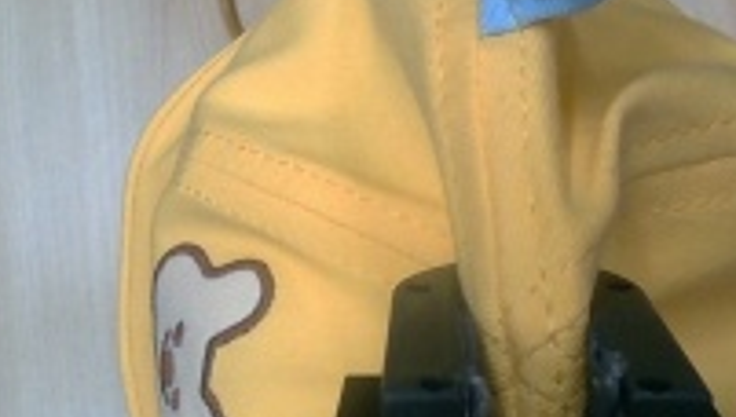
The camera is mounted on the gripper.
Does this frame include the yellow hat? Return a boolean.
true
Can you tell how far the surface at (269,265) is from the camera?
about 12.9cm
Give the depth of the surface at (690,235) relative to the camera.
about 13.0cm
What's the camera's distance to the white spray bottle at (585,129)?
white spray bottle not found
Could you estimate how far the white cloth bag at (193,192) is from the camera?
no white cloth bag in this image
